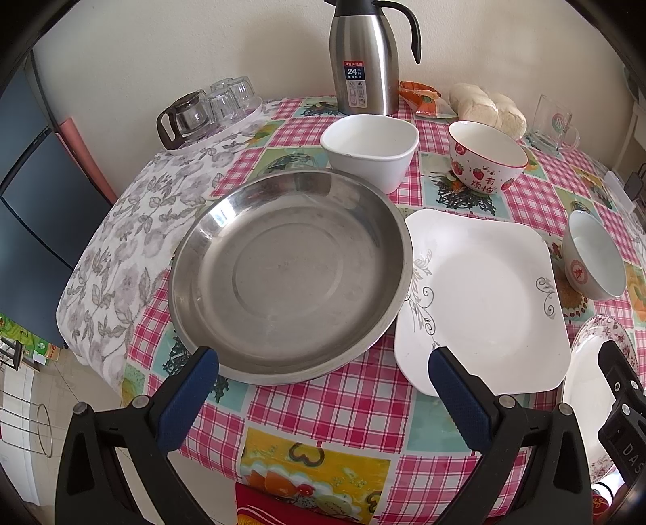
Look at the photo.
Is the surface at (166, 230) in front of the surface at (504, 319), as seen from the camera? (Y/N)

N.

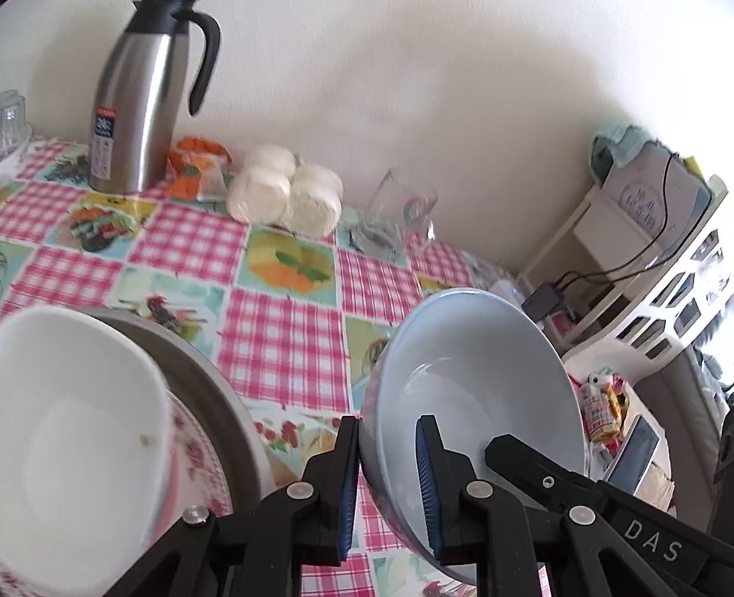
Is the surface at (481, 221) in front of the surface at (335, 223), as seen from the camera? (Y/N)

N.

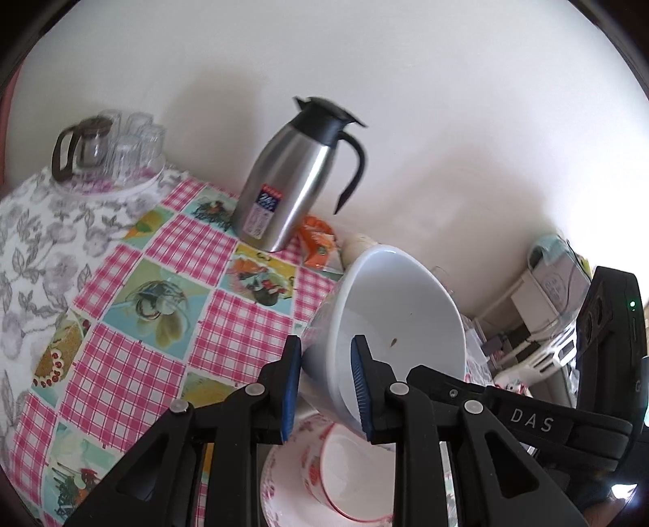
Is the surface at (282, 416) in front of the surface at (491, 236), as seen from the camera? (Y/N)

Y.

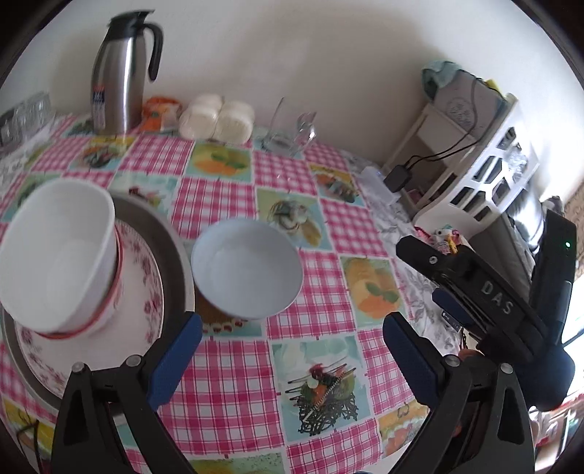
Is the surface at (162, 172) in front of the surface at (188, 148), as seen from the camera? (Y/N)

Y.

